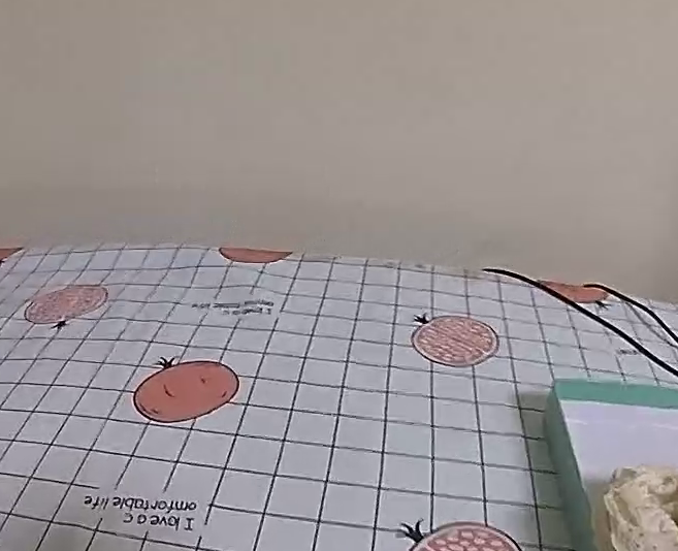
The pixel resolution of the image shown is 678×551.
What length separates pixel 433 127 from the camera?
55.6 centimetres

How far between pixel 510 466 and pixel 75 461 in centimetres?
25.8

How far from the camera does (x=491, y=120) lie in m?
0.55

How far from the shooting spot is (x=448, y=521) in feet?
1.00

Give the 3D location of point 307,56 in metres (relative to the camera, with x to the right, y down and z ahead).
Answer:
(-0.029, -0.199, 0.545)

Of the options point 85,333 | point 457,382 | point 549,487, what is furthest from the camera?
point 85,333

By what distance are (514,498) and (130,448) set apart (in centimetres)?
22.5

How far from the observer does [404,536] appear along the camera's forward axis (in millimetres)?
297

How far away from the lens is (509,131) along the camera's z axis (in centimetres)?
54.7

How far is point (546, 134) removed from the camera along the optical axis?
0.54 m

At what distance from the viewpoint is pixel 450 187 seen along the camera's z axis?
0.57 metres

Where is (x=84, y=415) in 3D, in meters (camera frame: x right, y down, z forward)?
(-0.166, 0.082, 0.380)

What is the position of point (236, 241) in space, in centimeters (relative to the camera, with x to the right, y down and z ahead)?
(-10.0, -3.6, 62.3)

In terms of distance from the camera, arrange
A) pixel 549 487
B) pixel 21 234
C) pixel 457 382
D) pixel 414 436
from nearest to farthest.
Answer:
pixel 549 487
pixel 414 436
pixel 457 382
pixel 21 234

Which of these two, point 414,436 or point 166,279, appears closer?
point 414,436

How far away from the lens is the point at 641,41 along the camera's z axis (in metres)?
0.49

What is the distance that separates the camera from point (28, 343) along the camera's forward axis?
18.07 inches

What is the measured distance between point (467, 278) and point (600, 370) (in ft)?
0.51

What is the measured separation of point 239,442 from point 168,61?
379 millimetres

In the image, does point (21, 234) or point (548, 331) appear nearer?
point (548, 331)

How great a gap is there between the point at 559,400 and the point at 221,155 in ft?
1.25

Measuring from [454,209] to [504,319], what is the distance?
0.13m
